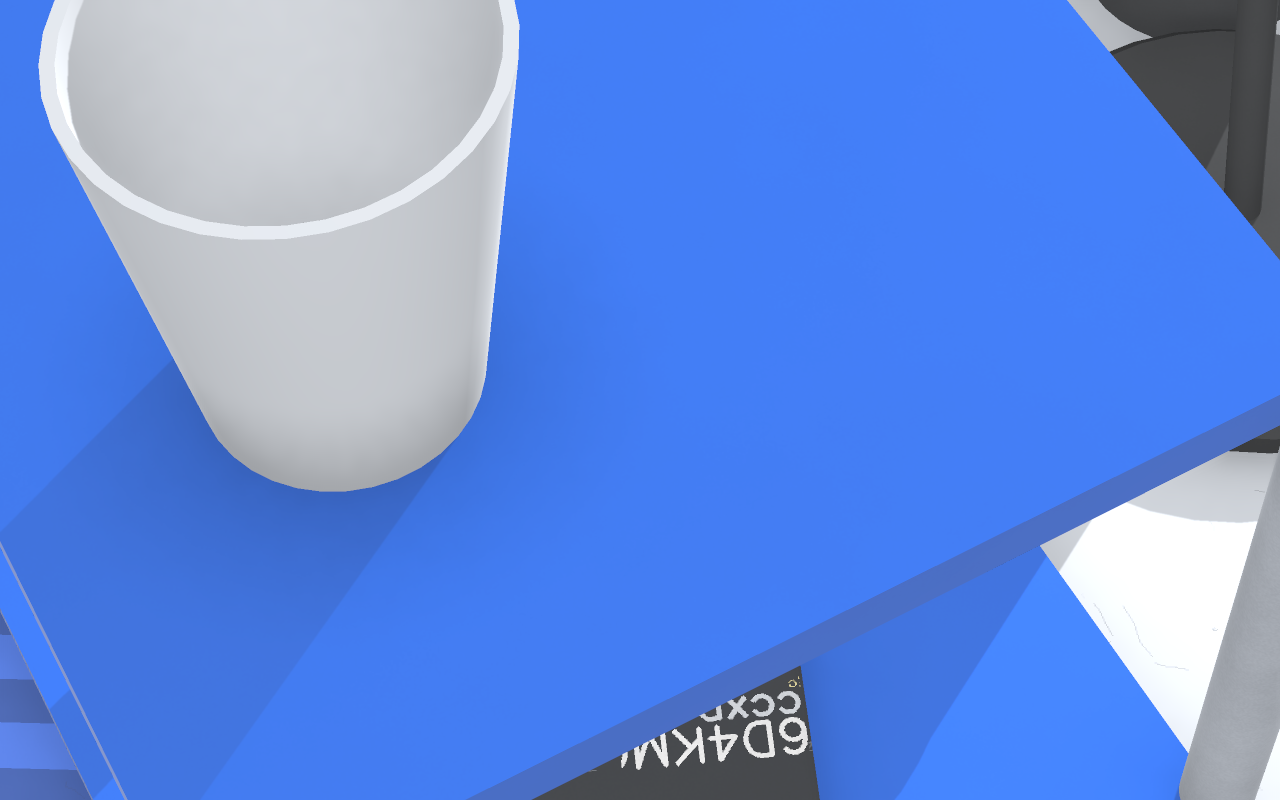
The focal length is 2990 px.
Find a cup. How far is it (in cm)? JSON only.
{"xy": [291, 140], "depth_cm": 63.8}
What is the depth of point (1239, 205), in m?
0.933
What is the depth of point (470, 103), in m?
0.604
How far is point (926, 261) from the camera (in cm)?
66.6
